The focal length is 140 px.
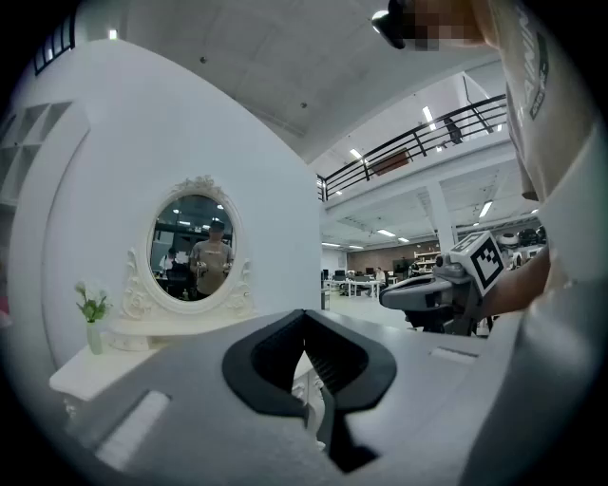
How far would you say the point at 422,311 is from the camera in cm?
15.6

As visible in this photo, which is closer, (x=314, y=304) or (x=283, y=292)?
(x=283, y=292)

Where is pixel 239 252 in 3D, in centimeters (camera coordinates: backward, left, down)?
(-76.7, 36.1, 7.2)

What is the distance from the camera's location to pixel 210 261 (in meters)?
0.692

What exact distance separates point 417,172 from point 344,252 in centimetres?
411.6

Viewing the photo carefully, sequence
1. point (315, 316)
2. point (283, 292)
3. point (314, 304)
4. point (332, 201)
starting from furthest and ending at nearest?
point (332, 201) → point (314, 304) → point (283, 292) → point (315, 316)

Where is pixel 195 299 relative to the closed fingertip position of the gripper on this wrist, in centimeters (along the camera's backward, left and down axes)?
(-48.2, 55.8, 25.2)

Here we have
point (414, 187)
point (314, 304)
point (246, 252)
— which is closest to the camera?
point (246, 252)

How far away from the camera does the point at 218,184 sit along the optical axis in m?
0.725

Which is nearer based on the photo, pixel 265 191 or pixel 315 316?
pixel 315 316

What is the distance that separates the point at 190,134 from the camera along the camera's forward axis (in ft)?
2.116

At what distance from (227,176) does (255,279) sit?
2.155ft

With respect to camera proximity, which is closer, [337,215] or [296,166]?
[296,166]

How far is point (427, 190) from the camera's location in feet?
6.583

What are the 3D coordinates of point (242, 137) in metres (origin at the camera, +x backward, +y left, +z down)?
(-0.897, 0.460, -0.773)

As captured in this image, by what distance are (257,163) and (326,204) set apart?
3.151m

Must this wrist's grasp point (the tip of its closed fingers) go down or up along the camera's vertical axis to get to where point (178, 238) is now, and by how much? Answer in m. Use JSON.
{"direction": "up", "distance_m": 0.057}

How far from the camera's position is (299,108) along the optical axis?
3.457 m

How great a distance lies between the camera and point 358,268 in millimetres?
5886

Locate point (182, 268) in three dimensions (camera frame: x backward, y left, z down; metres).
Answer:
(-0.592, 0.613, 0.146)

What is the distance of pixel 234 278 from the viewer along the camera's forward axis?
71.7 cm

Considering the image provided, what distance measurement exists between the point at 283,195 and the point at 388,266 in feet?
21.132

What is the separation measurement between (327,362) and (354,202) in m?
3.547

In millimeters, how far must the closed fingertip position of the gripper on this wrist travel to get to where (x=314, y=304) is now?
1095

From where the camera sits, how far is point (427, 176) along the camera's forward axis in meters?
1.934

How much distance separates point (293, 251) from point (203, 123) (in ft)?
3.707

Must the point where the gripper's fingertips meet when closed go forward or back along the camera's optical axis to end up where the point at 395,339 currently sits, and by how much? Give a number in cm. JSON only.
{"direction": "back", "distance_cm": 5.8}
